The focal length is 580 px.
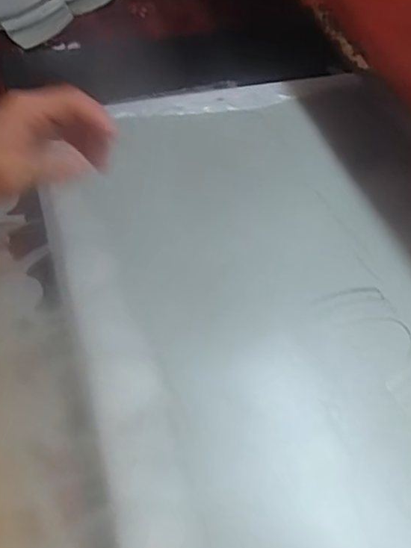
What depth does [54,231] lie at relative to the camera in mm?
501

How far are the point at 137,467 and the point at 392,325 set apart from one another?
22.3cm

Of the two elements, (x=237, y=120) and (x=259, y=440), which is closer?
(x=259, y=440)

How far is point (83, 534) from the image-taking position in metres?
0.362

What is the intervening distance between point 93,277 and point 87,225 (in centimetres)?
5.7

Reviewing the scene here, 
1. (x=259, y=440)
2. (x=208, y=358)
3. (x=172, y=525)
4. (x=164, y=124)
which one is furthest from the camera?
(x=164, y=124)

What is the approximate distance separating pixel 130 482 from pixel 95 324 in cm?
13.1

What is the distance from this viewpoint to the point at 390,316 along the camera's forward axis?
46.0 centimetres

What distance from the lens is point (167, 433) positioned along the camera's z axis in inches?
15.94

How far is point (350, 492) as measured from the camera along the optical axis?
381mm

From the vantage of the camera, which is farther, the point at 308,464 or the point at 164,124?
the point at 164,124

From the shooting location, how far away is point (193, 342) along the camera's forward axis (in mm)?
460

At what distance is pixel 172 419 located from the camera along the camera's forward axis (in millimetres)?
412

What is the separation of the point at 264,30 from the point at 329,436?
21.80 inches

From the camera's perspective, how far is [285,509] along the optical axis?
1.229 feet

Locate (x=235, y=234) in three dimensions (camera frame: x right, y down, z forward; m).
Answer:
(0.028, -0.037, 0.535)

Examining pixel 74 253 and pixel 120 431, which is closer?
pixel 120 431

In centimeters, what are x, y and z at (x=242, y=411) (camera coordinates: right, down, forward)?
(2.7, 9.9, 41.7)

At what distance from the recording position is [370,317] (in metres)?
0.460

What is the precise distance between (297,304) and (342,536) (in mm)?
180

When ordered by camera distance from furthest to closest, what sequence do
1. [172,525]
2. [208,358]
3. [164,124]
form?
[164,124] > [208,358] > [172,525]

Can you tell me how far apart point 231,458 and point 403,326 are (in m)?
0.172

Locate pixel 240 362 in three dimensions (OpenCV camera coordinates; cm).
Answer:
(2.7, 6.8, 44.9)
